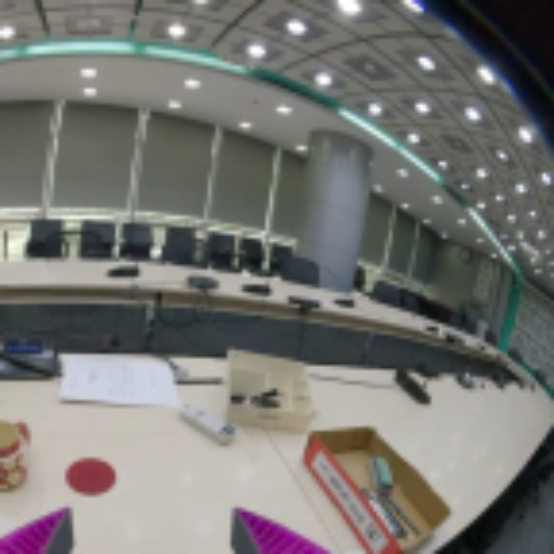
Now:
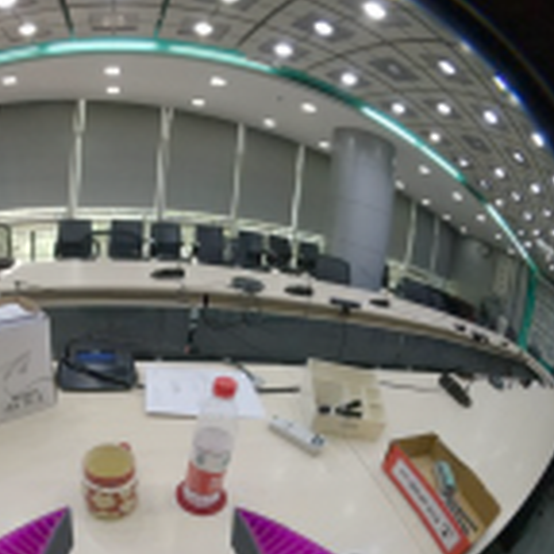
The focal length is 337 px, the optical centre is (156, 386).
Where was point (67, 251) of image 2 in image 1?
[36, 251]
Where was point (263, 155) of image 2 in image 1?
[239, 158]
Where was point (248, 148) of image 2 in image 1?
[223, 150]
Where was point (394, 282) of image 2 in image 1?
[370, 286]
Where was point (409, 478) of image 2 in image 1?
[330, 473]
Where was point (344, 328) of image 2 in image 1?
[303, 327]
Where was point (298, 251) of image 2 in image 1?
[271, 255]
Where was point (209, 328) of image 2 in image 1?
[166, 326]
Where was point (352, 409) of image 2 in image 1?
[268, 399]
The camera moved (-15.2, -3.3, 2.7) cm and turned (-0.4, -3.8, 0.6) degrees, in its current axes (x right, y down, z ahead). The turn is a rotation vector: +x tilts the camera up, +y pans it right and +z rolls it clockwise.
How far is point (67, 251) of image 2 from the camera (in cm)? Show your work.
In image 1: (36, 251)
Lens distortion: too large to triangulate
Estimated depth: about 421.5 cm
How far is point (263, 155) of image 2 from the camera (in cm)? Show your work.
In image 1: (239, 158)
Lens distortion: too large to triangulate
Estimated depth: about 452.6 cm
